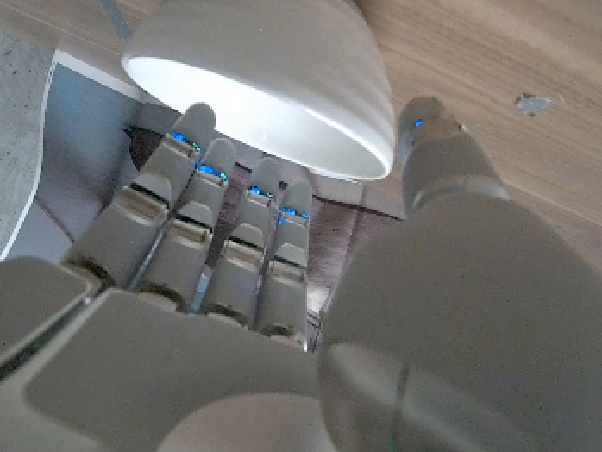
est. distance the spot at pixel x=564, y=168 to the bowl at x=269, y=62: 25.4cm
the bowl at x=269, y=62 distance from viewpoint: 13.0cm
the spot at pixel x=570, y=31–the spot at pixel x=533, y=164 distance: 16.7cm
